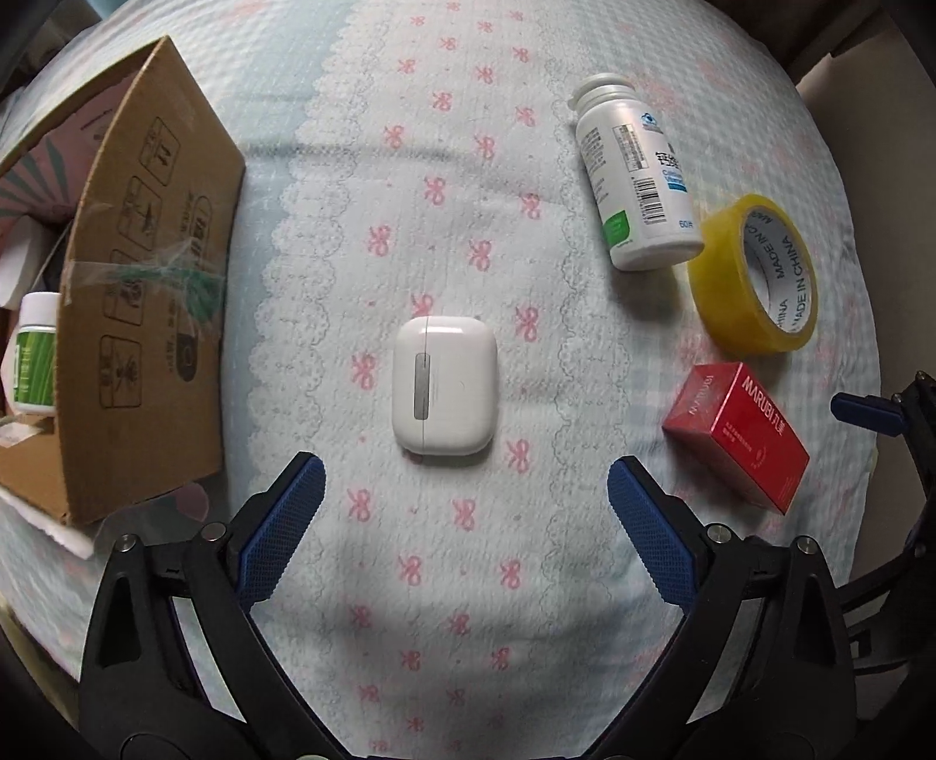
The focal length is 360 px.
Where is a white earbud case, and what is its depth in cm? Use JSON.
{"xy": [445, 392], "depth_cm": 14.1}
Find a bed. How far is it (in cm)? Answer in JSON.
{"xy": [468, 71], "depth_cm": 16.5}
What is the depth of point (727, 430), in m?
0.13
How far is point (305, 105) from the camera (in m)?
0.15
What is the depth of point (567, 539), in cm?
14.9
